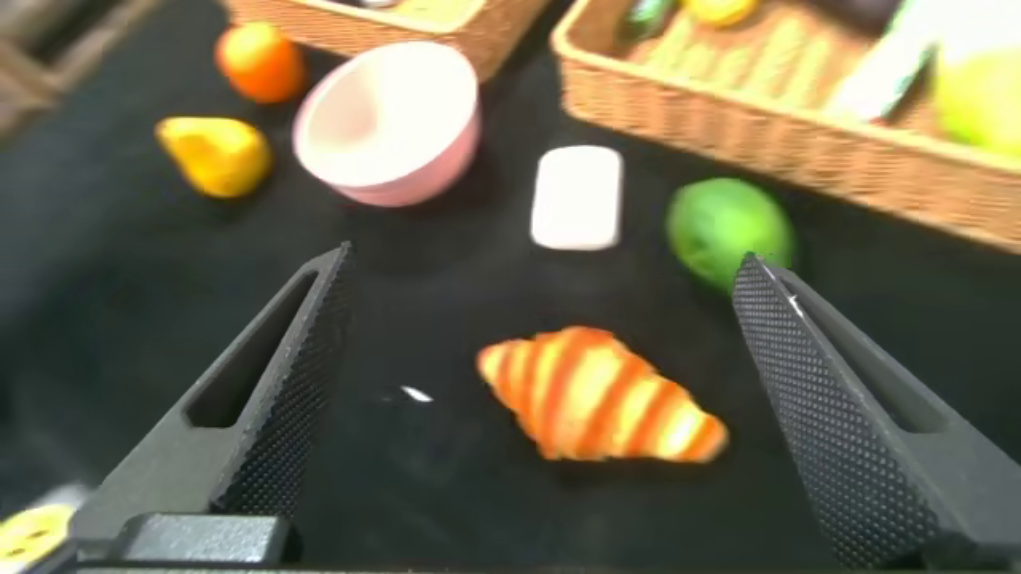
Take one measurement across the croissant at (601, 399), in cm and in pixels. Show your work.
True span ≈ 7.9 cm
Opposite edges: (601, 460), (603, 331)
Span in pixels = √((603 − 601)² + (460 − 331)²) = 129 px
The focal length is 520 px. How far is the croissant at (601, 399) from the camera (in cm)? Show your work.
Distance = focal length × true span / span in pixels = 520 × 7.9 / 129 = 31.8 cm
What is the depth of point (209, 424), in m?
0.08
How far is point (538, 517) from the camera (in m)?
0.32
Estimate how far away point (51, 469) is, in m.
0.41
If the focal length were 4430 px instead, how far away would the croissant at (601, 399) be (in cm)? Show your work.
Distance = focal length × true span / span in pixels = 4430 × 7.9 / 129 = 271.3 cm
